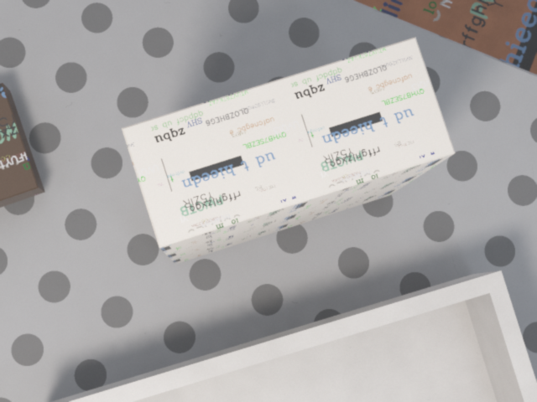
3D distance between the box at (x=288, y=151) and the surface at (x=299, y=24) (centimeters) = 23.9
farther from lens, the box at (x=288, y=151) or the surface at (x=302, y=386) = surface at (x=302, y=386)
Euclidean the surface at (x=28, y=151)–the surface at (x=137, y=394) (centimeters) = 18.5
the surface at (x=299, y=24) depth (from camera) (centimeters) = 74.4
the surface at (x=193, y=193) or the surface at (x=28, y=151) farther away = surface at (x=28, y=151)
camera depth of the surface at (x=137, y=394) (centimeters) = 64.1
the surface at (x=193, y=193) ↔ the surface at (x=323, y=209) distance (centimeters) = 14.5
